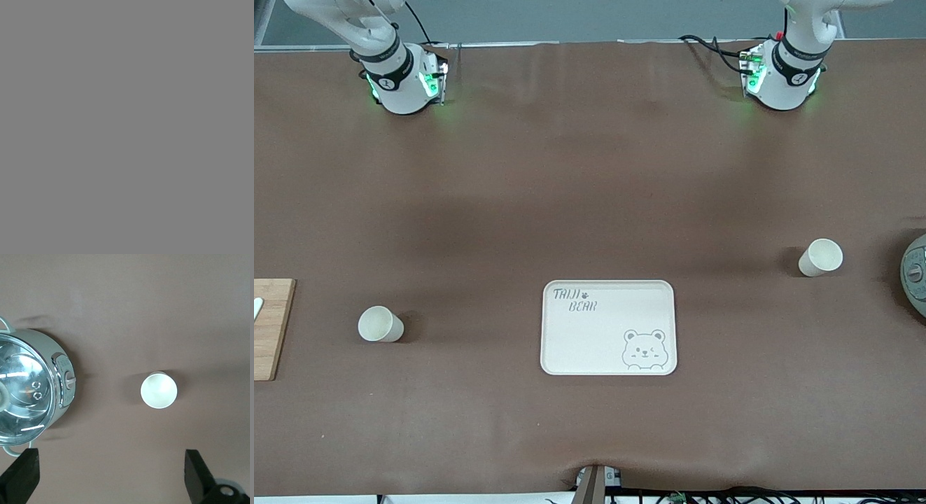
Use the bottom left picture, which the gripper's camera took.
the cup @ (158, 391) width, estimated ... 76 mm
